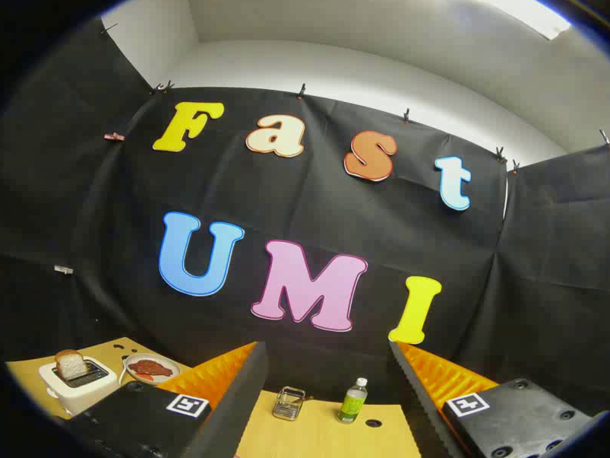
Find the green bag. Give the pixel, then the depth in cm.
This image doesn't seem to have a green bag in it.
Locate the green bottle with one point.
(353, 400)
